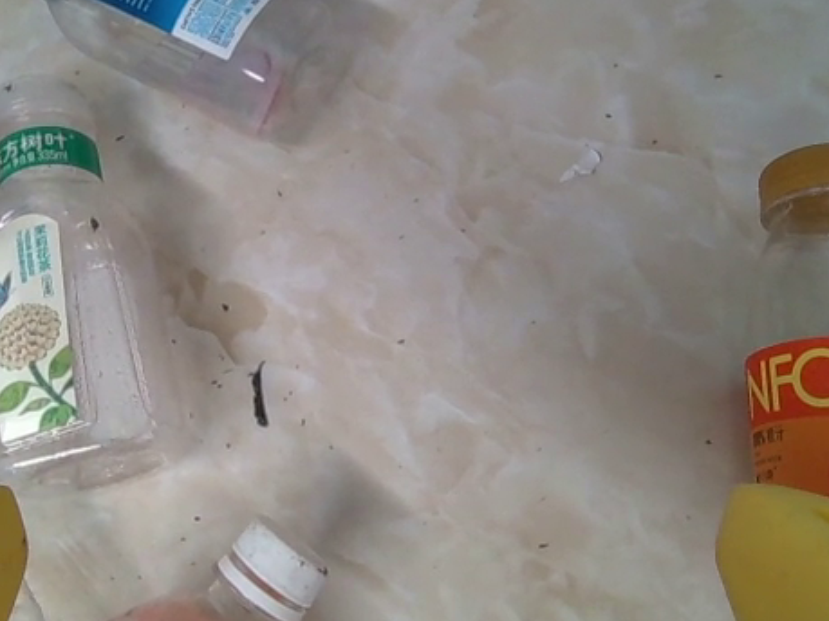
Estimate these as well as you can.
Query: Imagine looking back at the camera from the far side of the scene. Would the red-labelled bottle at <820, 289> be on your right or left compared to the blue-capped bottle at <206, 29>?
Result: left
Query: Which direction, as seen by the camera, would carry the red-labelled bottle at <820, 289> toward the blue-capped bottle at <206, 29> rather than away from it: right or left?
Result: left
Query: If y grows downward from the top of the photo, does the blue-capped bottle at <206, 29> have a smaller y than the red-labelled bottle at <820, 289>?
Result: yes
